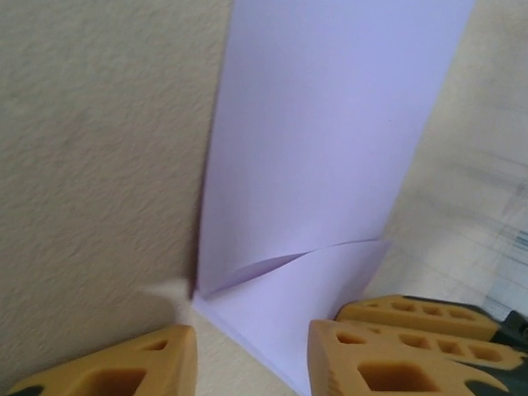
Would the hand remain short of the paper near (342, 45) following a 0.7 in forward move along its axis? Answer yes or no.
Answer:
yes
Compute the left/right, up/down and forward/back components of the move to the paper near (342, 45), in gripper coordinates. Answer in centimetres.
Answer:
2.3 right / 6.3 up / 3.3 forward
